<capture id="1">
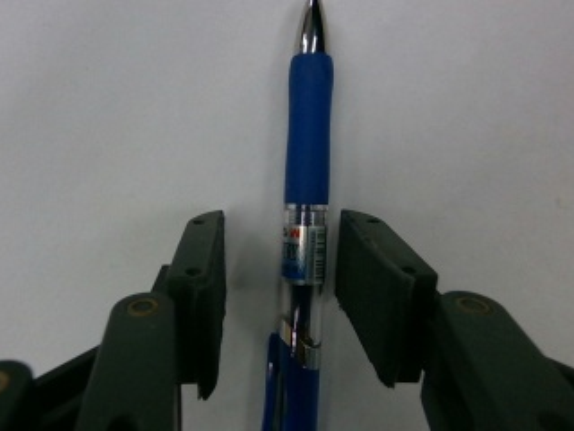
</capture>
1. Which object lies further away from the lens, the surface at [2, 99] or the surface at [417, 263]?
The surface at [2, 99]
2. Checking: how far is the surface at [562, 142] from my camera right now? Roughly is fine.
About 0.12 m
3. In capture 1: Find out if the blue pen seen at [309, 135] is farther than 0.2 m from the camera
No
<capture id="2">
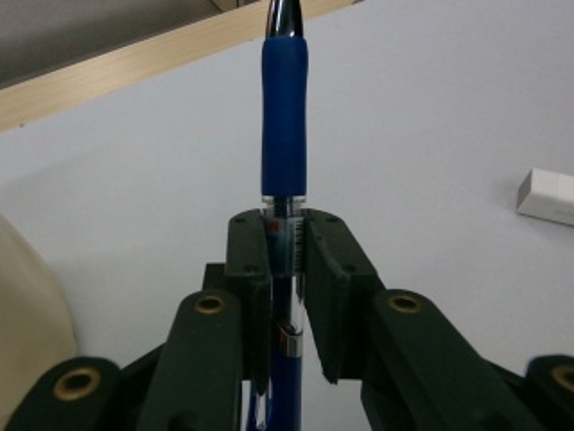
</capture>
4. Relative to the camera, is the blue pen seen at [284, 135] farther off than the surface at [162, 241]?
No
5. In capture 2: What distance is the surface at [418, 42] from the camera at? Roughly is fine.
About 0.33 m
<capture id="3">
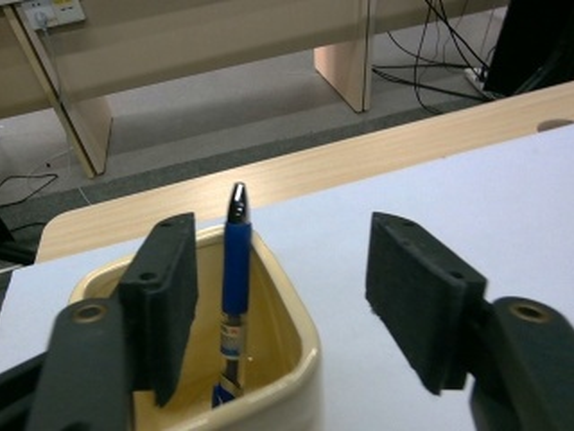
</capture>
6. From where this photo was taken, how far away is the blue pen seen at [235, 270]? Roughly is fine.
About 0.15 m
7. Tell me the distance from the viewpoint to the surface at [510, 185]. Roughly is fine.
About 0.34 m
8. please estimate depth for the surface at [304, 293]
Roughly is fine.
About 0.28 m
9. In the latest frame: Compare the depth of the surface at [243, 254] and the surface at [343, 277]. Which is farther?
The surface at [343, 277]
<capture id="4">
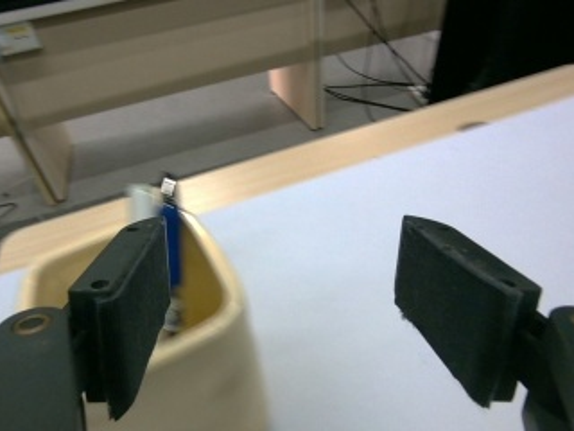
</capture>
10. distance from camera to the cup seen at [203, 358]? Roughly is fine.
About 0.14 m
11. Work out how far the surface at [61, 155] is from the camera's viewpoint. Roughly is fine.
About 1.73 m
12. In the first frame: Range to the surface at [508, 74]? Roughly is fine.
About 0.12 m
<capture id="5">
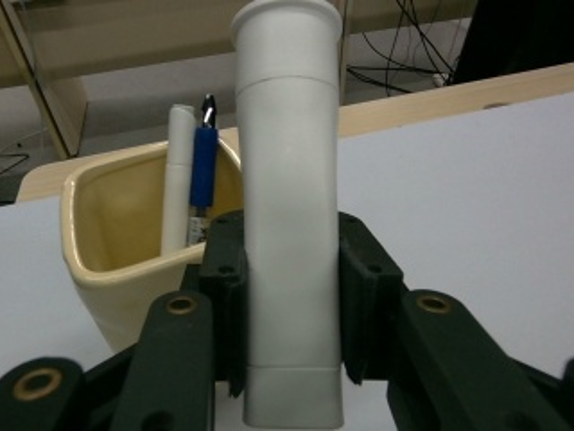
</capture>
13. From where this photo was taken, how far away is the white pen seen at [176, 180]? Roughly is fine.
About 0.18 m
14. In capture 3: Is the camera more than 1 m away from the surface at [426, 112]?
Yes
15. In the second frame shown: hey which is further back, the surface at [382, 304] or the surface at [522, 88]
The surface at [522, 88]
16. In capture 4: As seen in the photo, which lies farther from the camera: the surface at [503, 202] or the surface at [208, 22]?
The surface at [208, 22]
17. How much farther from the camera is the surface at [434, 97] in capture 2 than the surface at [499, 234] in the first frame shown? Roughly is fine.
0.18 m
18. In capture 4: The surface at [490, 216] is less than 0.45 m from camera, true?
Yes
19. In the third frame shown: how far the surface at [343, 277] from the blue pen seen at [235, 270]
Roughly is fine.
About 0.15 m
